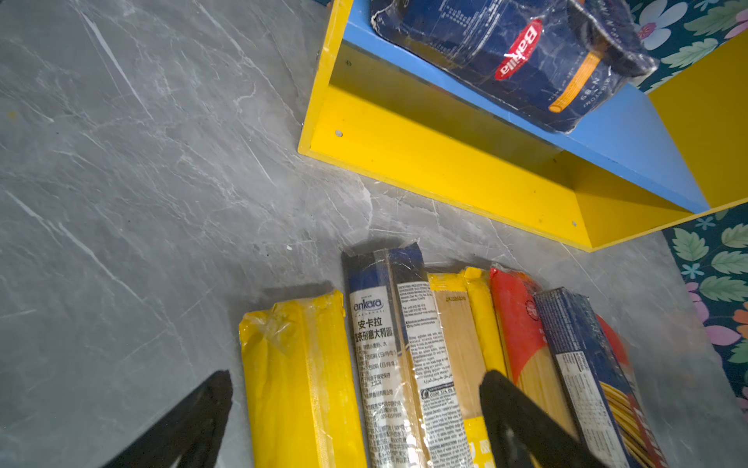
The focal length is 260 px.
To get the white label @ column 598, row 429 out of the picture by the shortest sideways route, do I slide it left or right? right
If this image were split down the middle into two tiles, which tile would hold the white label @ column 598, row 429, left or right? right
